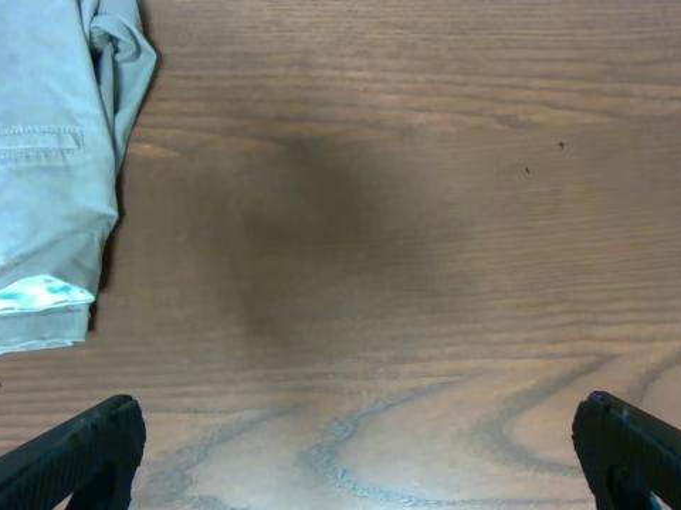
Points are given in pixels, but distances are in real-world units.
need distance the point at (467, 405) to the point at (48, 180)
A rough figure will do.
30 cm
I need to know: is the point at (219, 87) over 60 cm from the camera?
no
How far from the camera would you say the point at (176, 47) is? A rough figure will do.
36 cm
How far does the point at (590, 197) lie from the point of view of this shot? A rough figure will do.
34 cm
